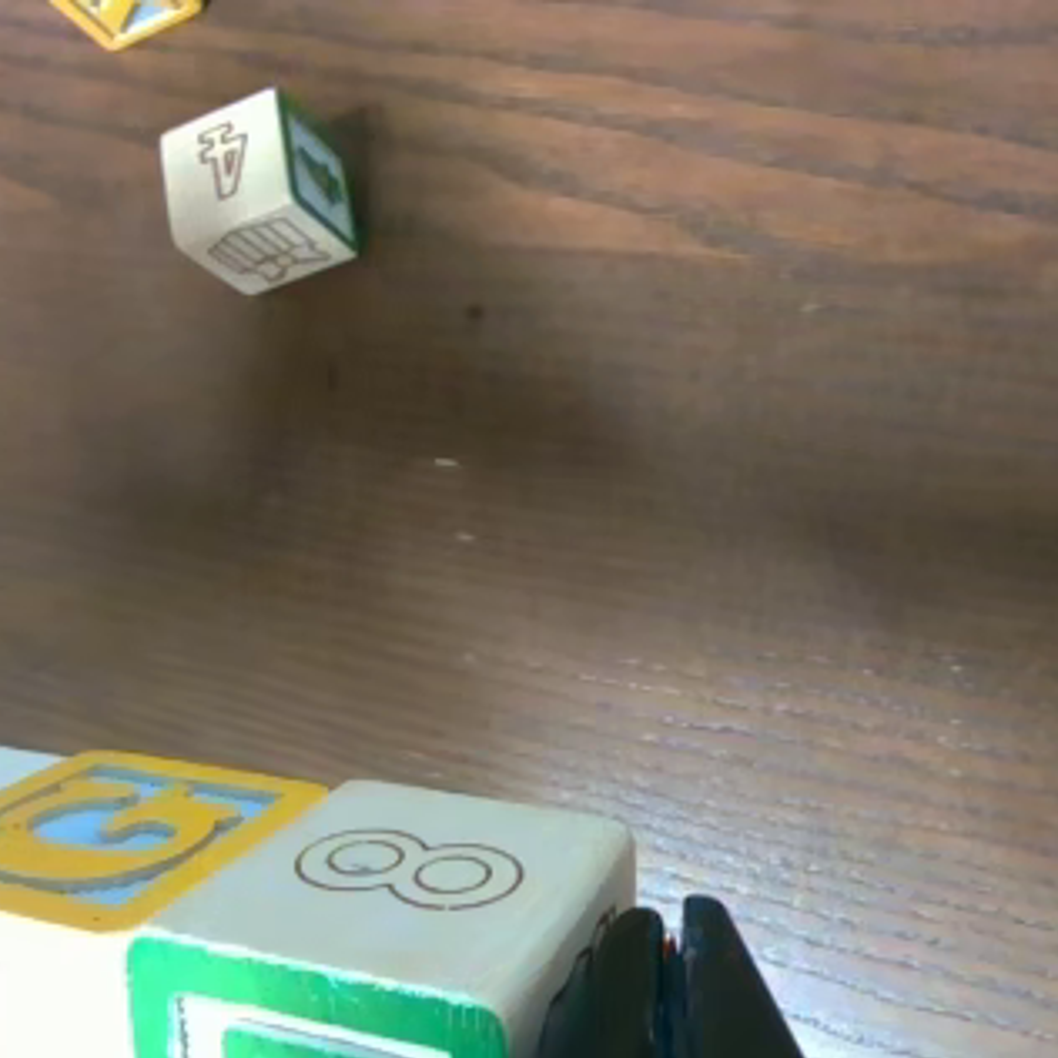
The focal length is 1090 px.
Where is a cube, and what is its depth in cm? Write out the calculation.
Position in the image: (259, 195)
Endpoints: (171, 224), (338, 164)
Size in the image = sqrt((338 - 171)^2 + (224 - 164)^2) = 177 px
Physical size: about 4.0 cm
Depth = focal length * physical size / size in the image = 1090 * 4.0 / 177 = 24.6 cm
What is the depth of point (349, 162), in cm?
26.1
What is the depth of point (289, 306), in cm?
25.9
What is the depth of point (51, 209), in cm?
28.3
